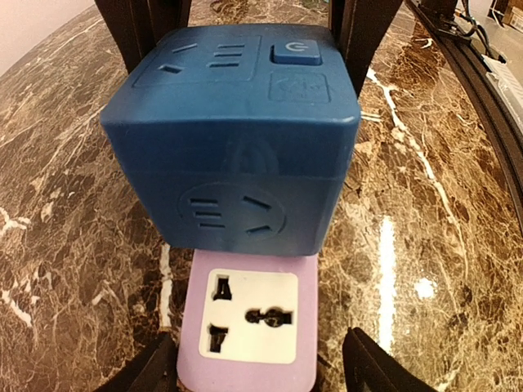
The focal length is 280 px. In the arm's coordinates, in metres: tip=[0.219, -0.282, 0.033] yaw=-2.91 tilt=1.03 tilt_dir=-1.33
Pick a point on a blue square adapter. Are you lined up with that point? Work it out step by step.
Blue square adapter: pixel (231, 126)
Where the gripper would land if it went straight down: (261, 345)
Gap right in the picture ~ -0.004 m
Gap up in the picture ~ 0.034 m
Picture right, in the arm's axes = (cos(yaw), sin(yaw)) = (cos(-2.91), sin(-2.91)) = (-0.973, -0.230)
Picture up, in the arm's axes = (-sin(yaw), cos(yaw)) = (0.230, -0.973)
Move = gap right * picture right + gap up * picture up = -0.004 * (-0.973, -0.230) + 0.034 * (0.230, -0.973) = (0.012, -0.032) m
Goal = tip + move = (0.219, -0.282) + (0.012, -0.032) = (0.231, -0.314) m
Distance to move = sqrt(0.012**2 + (-0.032)**2) = 0.034 m
Lined up (within 0.02 m)? 0.034 >= 0.02, so no
